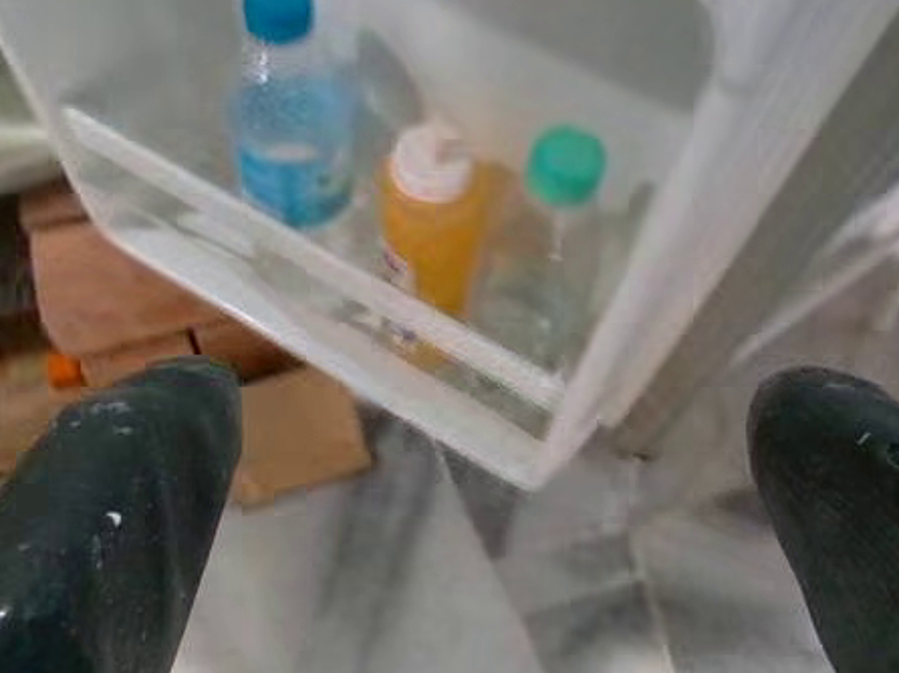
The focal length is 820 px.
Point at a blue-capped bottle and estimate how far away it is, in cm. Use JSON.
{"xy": [295, 101], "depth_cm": 37.2}
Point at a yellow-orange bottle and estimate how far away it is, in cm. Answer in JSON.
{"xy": [432, 192], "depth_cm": 38.6}
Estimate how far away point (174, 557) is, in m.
0.077
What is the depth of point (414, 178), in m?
0.389
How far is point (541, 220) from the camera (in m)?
0.369
